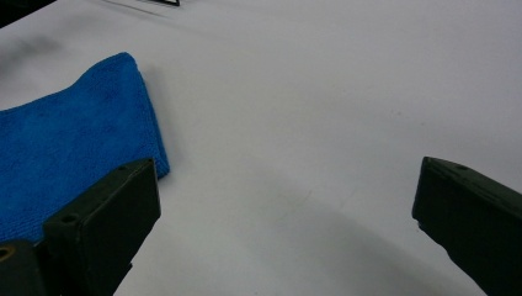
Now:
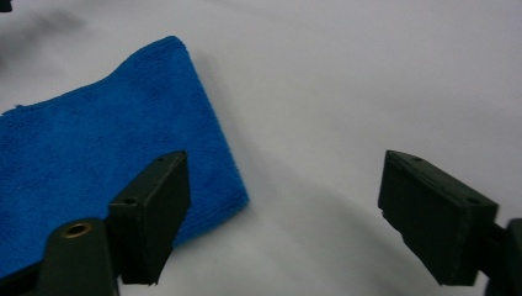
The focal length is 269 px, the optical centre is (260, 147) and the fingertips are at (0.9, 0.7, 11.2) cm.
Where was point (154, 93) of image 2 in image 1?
[107, 96]
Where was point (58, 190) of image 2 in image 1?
[22, 171]
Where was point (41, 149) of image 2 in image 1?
[11, 143]
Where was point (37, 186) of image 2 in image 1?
[6, 170]
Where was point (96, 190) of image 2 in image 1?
[53, 168]
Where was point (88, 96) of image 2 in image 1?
[54, 101]
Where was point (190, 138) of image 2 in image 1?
[128, 126]
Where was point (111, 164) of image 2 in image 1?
[67, 150]
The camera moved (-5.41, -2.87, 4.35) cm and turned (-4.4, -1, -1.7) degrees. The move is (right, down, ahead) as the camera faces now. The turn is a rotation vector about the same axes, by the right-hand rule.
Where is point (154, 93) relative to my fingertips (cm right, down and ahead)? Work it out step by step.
Match in image 1: (107, 96)
Lens distortion: small
Without the rotation = (107, 96) rotated by (4.4, 1, 1.7) degrees = (112, 70)
Shift in x = 112 - 154 = -42 px
Pixels from centre = 112 - 260 = -148 px
Depth = (focal length * move right - pixels from centre * move ahead) / shift = (269 * (-5.41) - (-148) * 4.35) / (-42) = (-1455.29 - (-643.8)) / (-42) = -811.49 / (-42) = 19.3 cm
Right of the camera = (x - centre x) * depth / focal length = (154 - 260) * 19.3 / 269 = -7.6 cm
Down from the camera = (y - centre y) * depth / focal length = (93 - 147) * 19.3 / 269 = -3.9 cm
Offset = (right, down, depth) - fingertips = (-7.6, -3.9, 19.3) - (0.9, 0.7, 11.2) = (-8.5, -4.6, 8.1) cm
If I closed now, would that point be between the fingertips? no
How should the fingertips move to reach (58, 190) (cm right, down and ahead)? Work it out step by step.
Match in image 1: (22, 171)
Lens distortion: small
Without the rotation = (22, 171) rotated by (4.4, 1, 1.7) degrees = (31, 143)
Shift in y = 143 - 190 = -47 px
Pixels from centre = 143 - 147 = -4 px
Depth = (focal length * move down - pixels from centre * move ahead) / shift = (269 * (-2.87) - (-4) * 4.35) / (-47) = (-772.03 - (-17.4)) / (-47) = -754.63 / (-47) = 16.1 cm
Right of the camera = (x - centre x) * depth / focal length = (58 - 260) * 16.1 / 269 = -12.1 cm
Down from the camera = (y - centre y) * depth / focal length = (190 - 147) * 16.1 / 269 = 2.6 cm
Offset = (right, down, depth) - fingertips = (-12.1, 2.6, 16.1) - (0.9, 0.7, 11.2) = (-13.0, 1.9, 4.9) cm
If I closed now, would that point be between the fingertips? no
